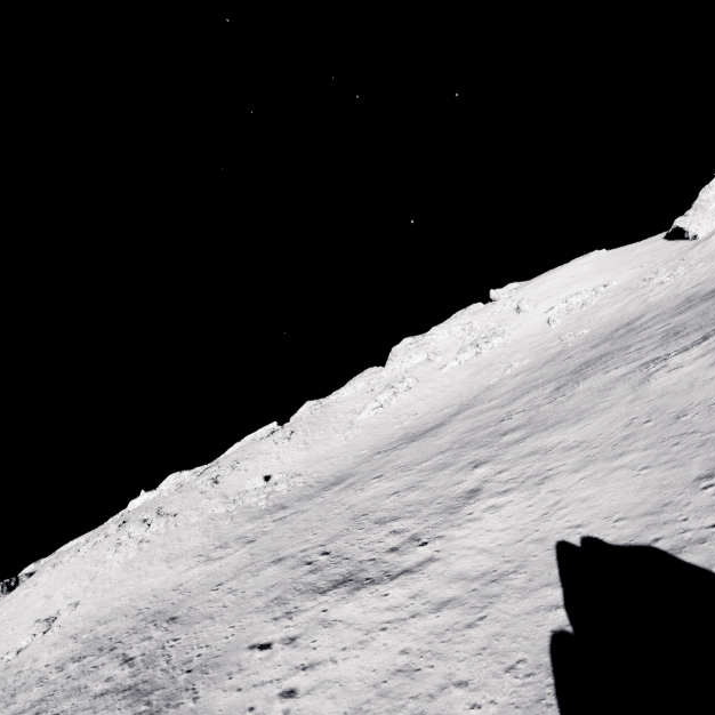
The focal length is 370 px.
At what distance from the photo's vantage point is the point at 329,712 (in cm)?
1043

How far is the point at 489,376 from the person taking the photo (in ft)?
161

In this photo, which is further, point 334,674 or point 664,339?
point 664,339

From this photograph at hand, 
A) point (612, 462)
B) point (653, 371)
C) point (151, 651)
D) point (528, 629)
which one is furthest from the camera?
point (653, 371)

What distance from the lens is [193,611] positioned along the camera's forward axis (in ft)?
68.2

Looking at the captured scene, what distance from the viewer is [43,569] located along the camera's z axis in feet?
153

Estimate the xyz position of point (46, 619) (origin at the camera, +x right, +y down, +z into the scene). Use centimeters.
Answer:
(-2753, 2320, 3190)

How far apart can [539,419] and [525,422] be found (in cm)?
110

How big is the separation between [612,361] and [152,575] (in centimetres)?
4217

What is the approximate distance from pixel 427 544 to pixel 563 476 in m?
6.76

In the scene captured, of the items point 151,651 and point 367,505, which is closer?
point 151,651

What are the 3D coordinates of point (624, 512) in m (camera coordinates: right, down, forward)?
(8.90, 5.19, 12.24)

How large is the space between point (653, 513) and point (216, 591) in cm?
2297

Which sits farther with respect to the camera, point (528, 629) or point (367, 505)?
point (367, 505)

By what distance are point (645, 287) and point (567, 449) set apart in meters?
42.4

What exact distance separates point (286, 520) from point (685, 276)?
168 feet

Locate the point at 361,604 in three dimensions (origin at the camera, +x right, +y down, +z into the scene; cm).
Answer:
(14, 997, 1463)

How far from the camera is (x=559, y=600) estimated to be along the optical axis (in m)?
10.4

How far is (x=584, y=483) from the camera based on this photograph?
1485 centimetres

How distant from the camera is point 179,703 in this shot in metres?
13.5

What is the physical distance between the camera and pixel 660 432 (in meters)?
15.0

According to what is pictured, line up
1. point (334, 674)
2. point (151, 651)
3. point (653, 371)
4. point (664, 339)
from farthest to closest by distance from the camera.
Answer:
point (664, 339), point (653, 371), point (151, 651), point (334, 674)

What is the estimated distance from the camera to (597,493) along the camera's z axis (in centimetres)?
1381
